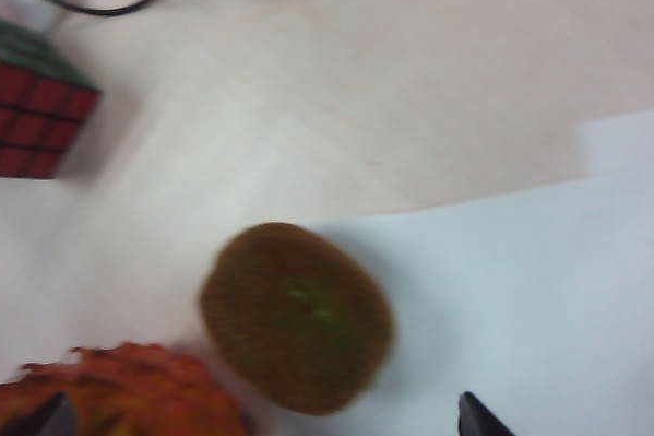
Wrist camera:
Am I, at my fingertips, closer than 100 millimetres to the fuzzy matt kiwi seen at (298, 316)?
Yes
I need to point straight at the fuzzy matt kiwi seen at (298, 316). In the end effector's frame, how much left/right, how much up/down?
4 millimetres right and 33 millimetres down
